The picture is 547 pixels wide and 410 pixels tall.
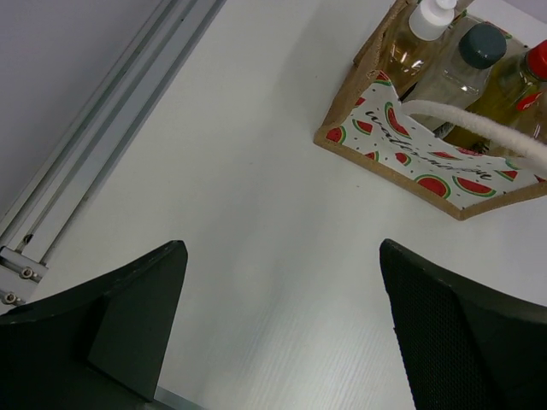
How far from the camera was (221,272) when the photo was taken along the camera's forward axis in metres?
0.378

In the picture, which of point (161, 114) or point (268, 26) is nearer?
point (161, 114)

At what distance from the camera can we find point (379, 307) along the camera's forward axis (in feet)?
1.290

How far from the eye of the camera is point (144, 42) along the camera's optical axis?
0.435 metres

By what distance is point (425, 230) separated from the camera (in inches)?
16.60

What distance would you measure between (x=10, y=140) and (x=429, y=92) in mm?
424

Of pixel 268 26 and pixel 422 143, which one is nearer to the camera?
pixel 422 143

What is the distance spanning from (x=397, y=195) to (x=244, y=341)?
0.844ft

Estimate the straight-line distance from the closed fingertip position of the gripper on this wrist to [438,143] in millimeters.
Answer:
227

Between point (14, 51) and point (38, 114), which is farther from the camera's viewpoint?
point (38, 114)

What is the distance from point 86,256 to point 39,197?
9.4 centimetres

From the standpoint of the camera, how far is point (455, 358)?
0.083 m

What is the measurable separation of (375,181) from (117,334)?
38.2cm

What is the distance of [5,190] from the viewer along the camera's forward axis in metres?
0.371

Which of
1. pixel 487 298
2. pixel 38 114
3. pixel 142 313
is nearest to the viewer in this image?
pixel 487 298

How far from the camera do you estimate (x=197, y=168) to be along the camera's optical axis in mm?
399

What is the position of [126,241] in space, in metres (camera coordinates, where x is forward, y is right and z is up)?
(0.372, -0.169, -0.040)

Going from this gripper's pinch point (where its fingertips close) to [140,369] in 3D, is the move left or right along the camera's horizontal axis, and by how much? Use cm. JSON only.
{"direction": "left", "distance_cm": 4.4}

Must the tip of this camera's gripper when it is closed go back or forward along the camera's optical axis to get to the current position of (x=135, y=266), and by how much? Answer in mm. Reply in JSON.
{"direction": "back", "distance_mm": 38}

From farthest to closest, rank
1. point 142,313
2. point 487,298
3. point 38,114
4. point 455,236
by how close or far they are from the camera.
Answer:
point 455,236 → point 38,114 → point 142,313 → point 487,298

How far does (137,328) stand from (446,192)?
1.312ft

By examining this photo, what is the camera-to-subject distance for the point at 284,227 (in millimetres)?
399

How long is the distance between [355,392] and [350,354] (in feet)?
0.130

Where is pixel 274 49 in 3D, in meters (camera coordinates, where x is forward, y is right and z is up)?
(0.447, -0.004, 0.209)

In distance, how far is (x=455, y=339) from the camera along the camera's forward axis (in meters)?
0.084

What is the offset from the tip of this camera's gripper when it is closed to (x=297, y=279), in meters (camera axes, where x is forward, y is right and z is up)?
(0.239, 0.022, -0.067)

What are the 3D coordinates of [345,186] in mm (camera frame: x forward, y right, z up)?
(419, 85, 24)
